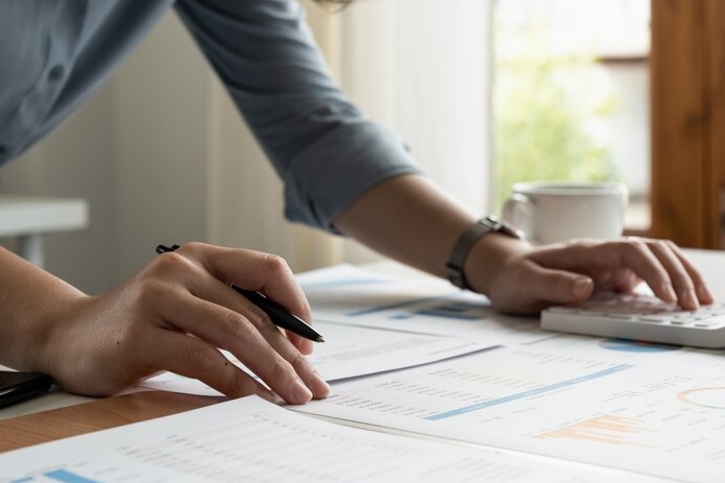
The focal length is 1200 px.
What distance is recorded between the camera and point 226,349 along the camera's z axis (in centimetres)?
71

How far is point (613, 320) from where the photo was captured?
0.91 metres

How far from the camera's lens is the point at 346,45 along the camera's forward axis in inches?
87.7

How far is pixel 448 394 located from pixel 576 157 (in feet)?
6.33

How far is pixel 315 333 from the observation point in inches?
28.9

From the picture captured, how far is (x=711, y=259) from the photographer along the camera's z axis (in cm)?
135

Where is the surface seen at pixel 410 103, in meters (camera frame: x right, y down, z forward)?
(0.09, -0.25, 2.21)

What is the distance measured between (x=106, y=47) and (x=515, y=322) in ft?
2.17

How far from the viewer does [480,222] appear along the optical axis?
45.1 inches

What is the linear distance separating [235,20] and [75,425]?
2.59ft

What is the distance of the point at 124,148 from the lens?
2.74 metres

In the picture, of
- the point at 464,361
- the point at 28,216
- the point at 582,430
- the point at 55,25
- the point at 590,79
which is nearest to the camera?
the point at 582,430

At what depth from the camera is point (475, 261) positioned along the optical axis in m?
1.10

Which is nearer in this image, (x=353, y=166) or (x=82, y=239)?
(x=353, y=166)

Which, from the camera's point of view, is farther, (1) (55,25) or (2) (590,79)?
(2) (590,79)

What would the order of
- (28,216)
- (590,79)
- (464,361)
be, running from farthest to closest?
(590,79) → (28,216) → (464,361)

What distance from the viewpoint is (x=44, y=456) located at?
1.88 feet

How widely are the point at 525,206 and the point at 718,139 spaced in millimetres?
965

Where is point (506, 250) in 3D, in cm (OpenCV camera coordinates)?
(13, 1, 108)

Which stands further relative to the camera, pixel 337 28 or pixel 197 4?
pixel 337 28

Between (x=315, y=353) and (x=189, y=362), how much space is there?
0.51 ft

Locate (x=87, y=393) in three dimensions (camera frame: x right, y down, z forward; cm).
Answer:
(-17, 9, 74)

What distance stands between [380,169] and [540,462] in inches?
27.5
